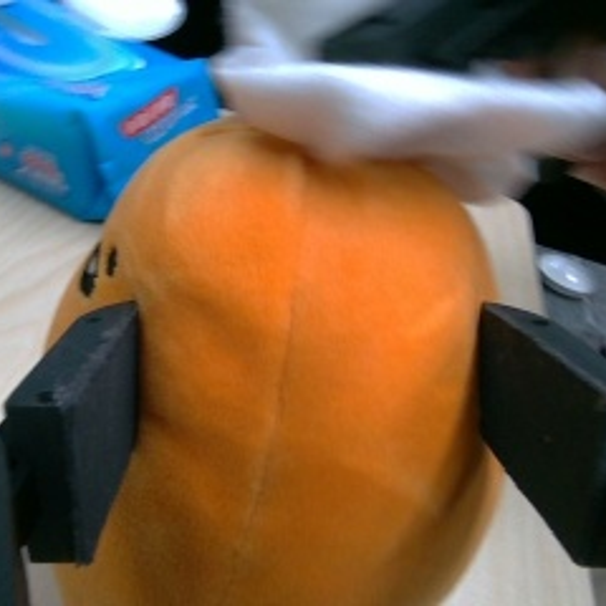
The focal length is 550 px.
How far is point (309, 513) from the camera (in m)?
0.081
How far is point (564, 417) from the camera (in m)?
0.074
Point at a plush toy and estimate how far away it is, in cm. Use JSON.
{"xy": [291, 251], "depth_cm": 8.1}
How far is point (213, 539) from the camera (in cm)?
8.2
